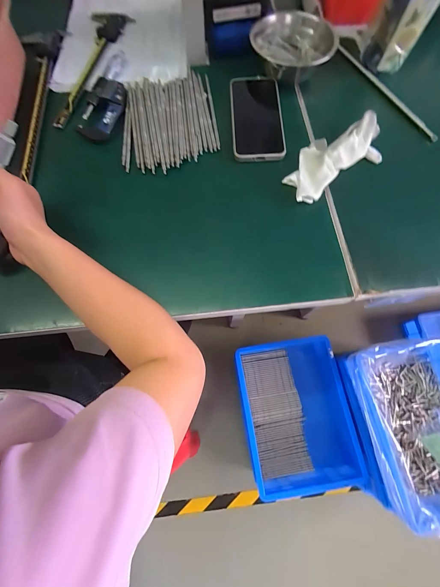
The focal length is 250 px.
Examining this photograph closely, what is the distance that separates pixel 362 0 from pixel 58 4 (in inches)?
22.01

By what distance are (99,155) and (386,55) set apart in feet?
1.534

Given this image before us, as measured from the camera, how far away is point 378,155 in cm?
36.7

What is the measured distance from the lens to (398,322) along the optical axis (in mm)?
974

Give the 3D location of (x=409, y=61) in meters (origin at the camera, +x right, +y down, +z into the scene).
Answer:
(0.351, -0.429, 0.470)

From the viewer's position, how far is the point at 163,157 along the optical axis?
35.7cm

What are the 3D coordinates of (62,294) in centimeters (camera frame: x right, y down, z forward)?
(-16.4, 0.2, 26.6)

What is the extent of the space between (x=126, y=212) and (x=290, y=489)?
798mm

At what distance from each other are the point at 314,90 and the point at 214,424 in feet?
3.425

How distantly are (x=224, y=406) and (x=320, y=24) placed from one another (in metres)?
1.087

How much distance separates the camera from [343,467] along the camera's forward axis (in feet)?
2.525

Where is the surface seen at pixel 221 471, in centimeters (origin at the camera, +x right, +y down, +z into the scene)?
(0.4, 62.4, 89.1)

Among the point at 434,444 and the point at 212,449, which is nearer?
the point at 434,444

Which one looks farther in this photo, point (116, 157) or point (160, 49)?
point (160, 49)

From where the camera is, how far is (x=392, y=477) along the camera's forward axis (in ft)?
2.019

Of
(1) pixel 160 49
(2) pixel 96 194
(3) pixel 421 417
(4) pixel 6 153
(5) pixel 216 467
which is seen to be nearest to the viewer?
(4) pixel 6 153

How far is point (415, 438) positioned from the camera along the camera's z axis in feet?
2.275

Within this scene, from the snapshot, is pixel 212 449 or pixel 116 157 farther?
pixel 212 449

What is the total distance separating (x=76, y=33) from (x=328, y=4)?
1.394 ft

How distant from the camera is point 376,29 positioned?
0.419 metres

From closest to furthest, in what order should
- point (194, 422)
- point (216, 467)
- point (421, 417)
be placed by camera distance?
point (421, 417) < point (216, 467) < point (194, 422)

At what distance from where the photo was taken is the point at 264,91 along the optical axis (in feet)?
1.345

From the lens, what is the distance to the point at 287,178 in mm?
350
